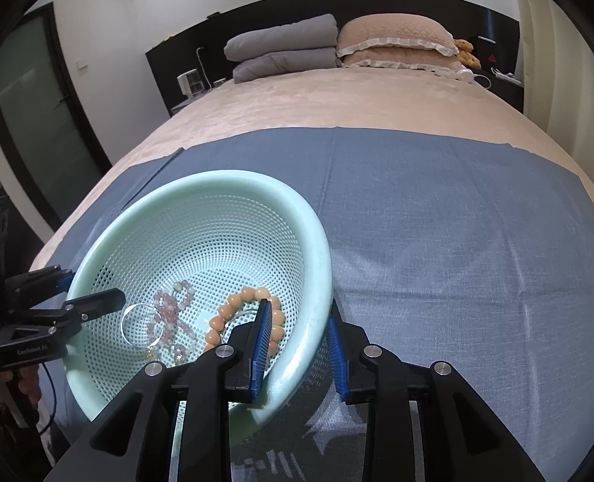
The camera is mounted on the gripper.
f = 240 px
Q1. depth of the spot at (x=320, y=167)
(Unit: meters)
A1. About 0.301 meters

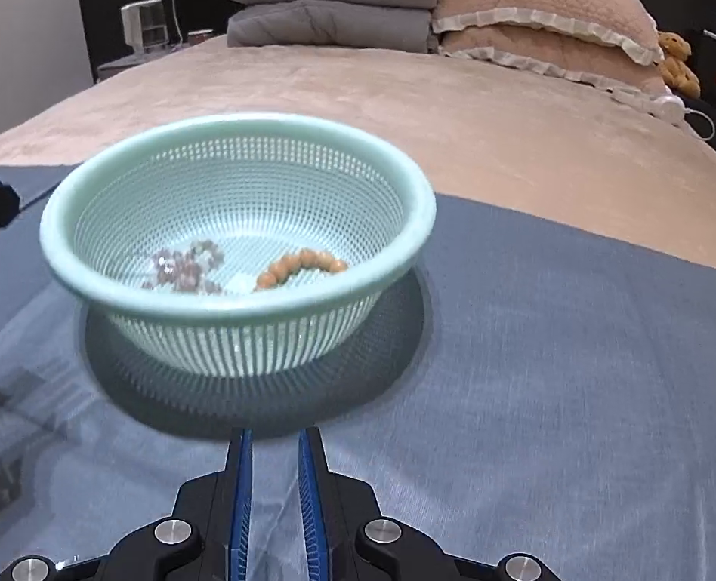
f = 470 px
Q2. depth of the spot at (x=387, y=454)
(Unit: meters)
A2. About 0.199 meters

